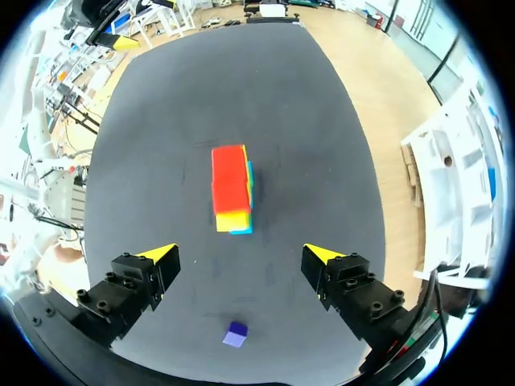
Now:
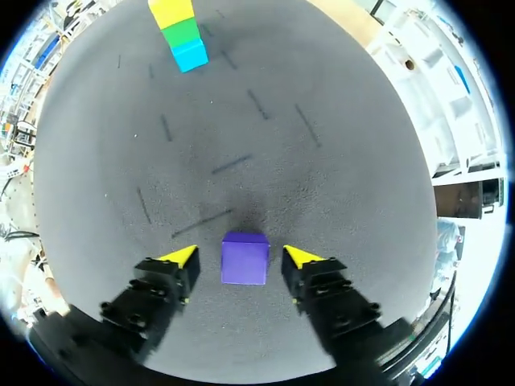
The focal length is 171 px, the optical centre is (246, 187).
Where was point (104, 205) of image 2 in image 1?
hidden
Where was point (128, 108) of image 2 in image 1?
[191, 238]
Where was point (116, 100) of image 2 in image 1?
[181, 220]
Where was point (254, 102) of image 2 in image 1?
[269, 275]
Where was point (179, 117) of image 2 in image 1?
[225, 267]
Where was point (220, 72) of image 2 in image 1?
[257, 246]
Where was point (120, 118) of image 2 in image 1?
[184, 241]
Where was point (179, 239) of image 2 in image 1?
[208, 317]
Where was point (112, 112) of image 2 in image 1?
[177, 229]
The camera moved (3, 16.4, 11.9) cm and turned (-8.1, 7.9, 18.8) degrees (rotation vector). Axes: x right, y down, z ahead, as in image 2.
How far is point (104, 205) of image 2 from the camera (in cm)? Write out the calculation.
In image 1: hidden, so can't triangulate
Depth by eye ≈ 13.3 cm
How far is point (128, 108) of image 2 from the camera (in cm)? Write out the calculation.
In image 1: (191, 238)
Lens distortion: too large to triangulate
Depth by eye ≈ 13.8 cm
